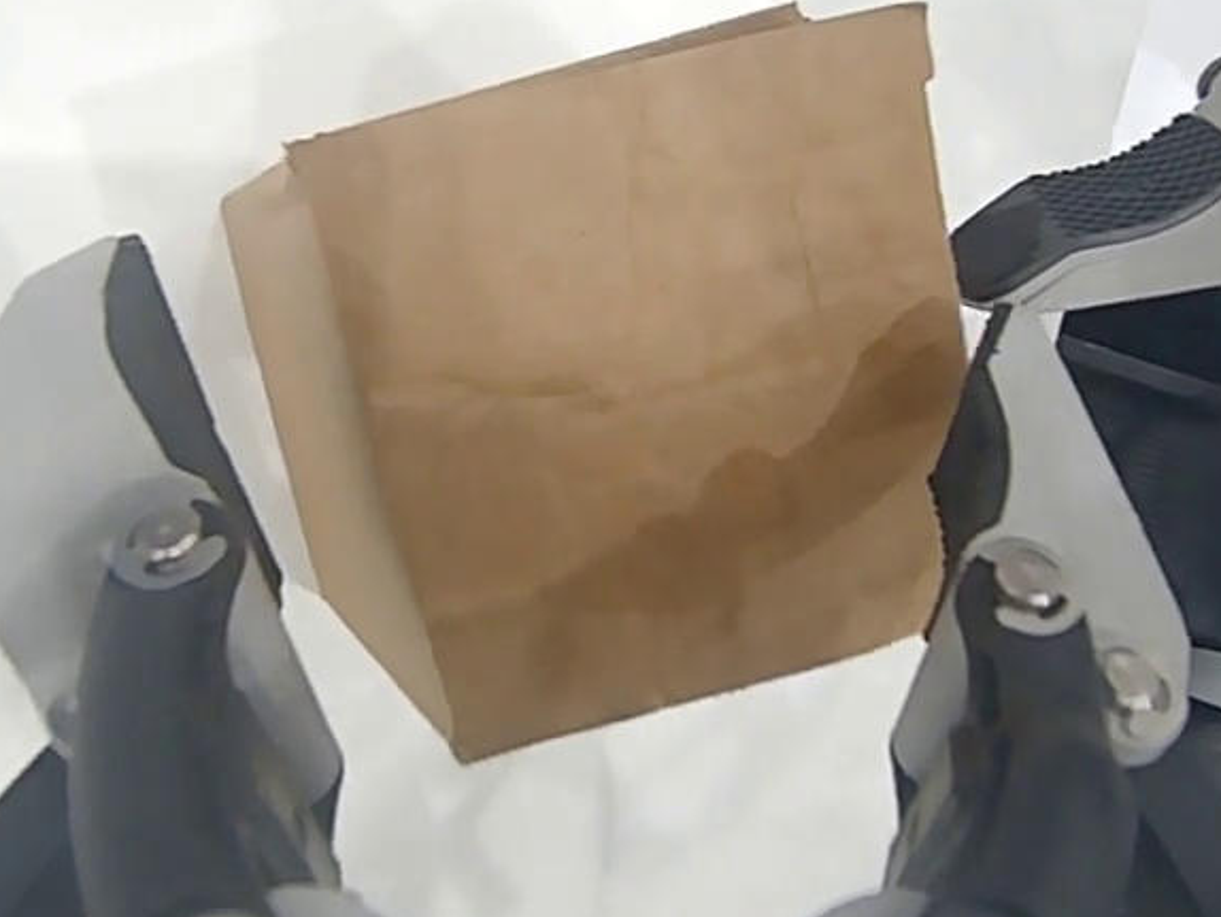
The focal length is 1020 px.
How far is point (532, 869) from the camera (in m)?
0.219
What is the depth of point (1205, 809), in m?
0.079
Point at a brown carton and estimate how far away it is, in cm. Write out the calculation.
Pixel: (630, 403)
Endpoints: (558, 69), (725, 689)
Size in pixels = √((725 − 558)² + (689 − 69)²) = 642 px
Physical size ≈ 8.2 cm
Distance = focal length × physical size / size in pixels = 1020 × 8.2 / 642 = 13.0 cm
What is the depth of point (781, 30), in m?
0.125
